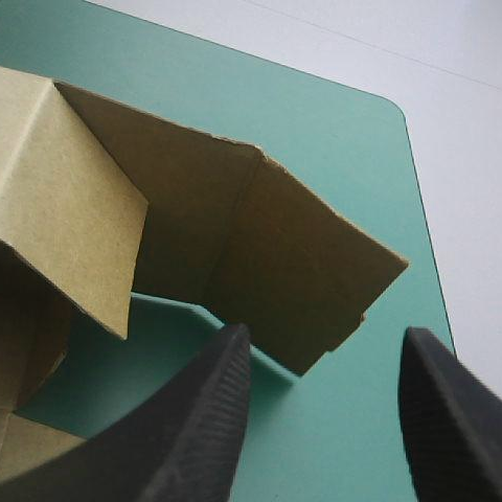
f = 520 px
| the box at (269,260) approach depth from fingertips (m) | 0.183 |
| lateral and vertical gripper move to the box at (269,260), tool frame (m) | 0.033 to the left and 0.057 down |
